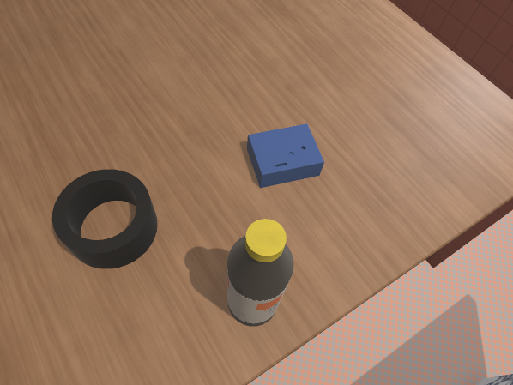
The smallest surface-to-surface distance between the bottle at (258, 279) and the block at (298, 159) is 121 millimeters.
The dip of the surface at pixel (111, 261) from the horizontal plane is 90 degrees.
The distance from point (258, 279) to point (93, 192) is 259 millimeters.
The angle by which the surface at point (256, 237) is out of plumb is 90 degrees.
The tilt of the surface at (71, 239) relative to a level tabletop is 0 degrees.
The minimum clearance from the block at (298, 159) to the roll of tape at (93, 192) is 138 millimeters.
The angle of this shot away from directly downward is 31 degrees.
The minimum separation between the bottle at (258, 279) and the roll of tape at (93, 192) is 110 millimeters.
